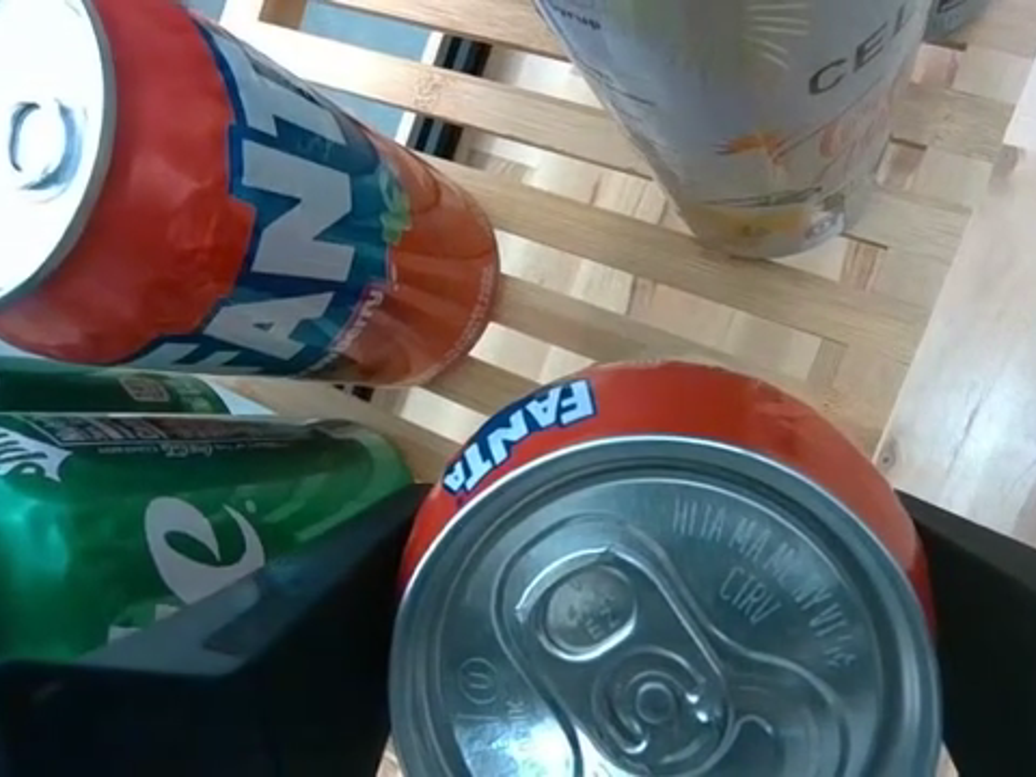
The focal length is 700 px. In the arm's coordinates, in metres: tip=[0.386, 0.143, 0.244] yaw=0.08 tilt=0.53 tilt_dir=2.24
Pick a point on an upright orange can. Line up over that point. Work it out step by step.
Upright orange can: pixel (672, 564)
Spot straight below the gripper: (653, 516)
Error right in the image ≈ 0.010 m
Error up in the image ≈ -0.002 m
Image right, in the arm's axes = (cos(yaw), sin(yaw)) = (cos(0.08), sin(0.08)) = (0.997, 0.080)
Image up, in the arm's axes = (-sin(yaw), cos(yaw)) = (-0.080, 0.997)
Move = error right × image right + error up × image up = 0.010 × (0.997, 0.080) + (-0.002) × (-0.080, 0.997) = (0.010, -0.001) m
New position = tip + move = (0.386, 0.143) + (0.010, -0.001) = (0.396, 0.142) m
Distance to move = √(0.010² + (-0.001)²) = 0.010 m
Already lined up (within 0.02 m)? 0.010 < 0.02, so yes
